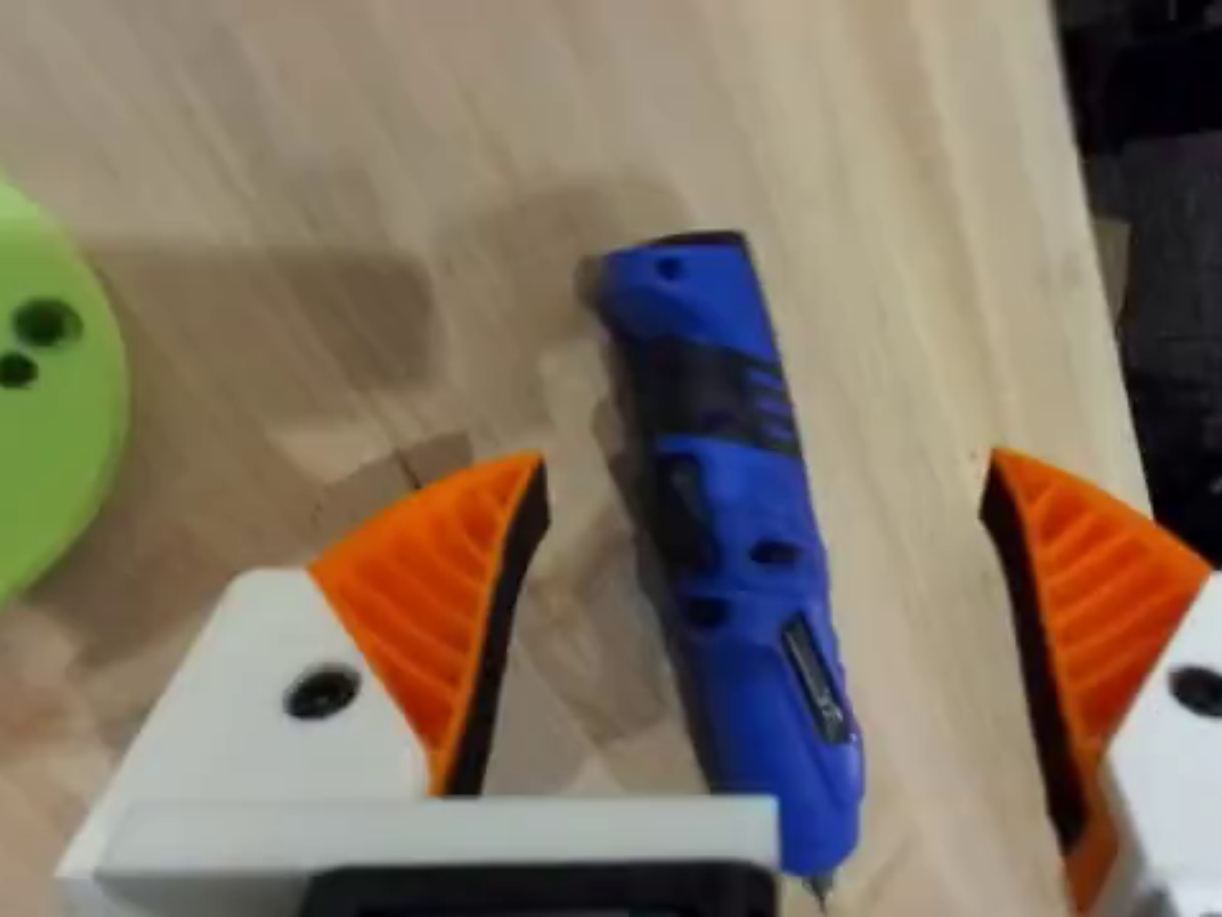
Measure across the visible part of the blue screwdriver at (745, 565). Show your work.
Actual size ≈ 5.6 cm
Opposite edges: (644, 589), (823, 548)
Size in the image = √((823 − 644)² + (589 − 548)²) = 184 px
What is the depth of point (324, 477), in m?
0.21
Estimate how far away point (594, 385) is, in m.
0.26
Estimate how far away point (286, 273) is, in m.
0.20
